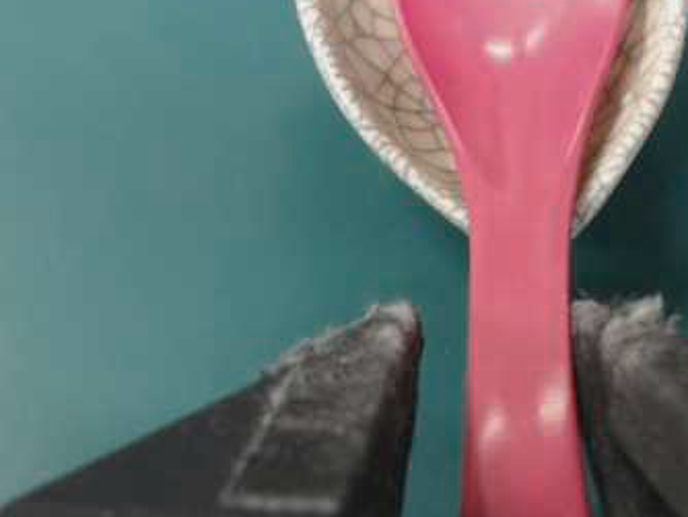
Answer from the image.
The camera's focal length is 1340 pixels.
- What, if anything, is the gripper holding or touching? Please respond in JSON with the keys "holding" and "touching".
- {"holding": null, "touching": "unclear; the right finger is right beside the handle of the pink spoon and may be touching it, while the left finger is clear of it"}
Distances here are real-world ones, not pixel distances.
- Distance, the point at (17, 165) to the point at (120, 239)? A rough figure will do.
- Measured in 3D, the distance from the point at (17, 165) to the point at (120, 239) is 1 in.
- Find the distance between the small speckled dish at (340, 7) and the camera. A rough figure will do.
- The scene depth at the small speckled dish at (340, 7) is 8 in.
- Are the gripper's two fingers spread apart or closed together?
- Spread apart
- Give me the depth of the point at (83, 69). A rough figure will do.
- Seen from the camera, the point at (83, 69) lies at a depth of 9 in.
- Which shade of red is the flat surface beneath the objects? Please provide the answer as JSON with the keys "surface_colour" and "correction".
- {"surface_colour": "teal", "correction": "The surface is not red; it is teal."}
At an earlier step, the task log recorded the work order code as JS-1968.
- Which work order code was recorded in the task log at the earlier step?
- The recorded work order code was JS-1968.
